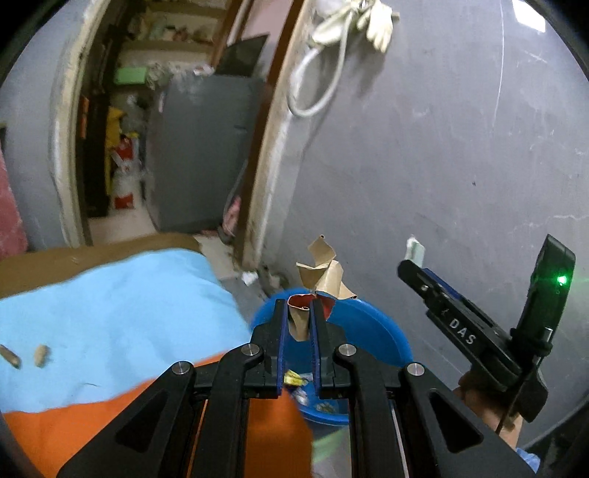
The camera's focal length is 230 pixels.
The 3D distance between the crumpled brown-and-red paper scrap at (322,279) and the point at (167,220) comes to 113.8 centimetres.
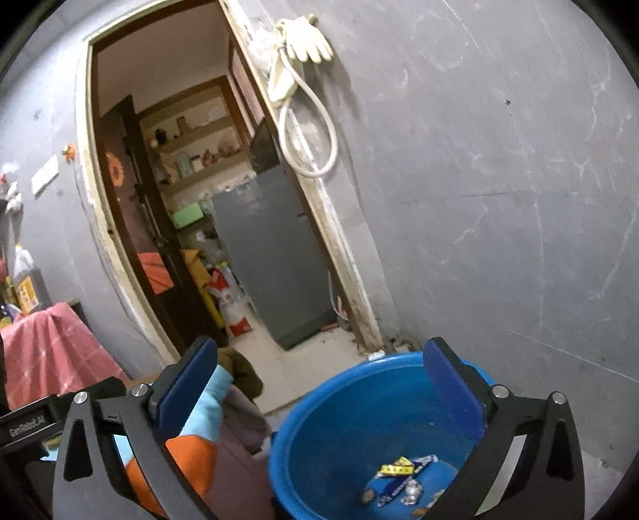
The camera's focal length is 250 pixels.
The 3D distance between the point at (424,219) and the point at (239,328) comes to 144.2 centimetres.
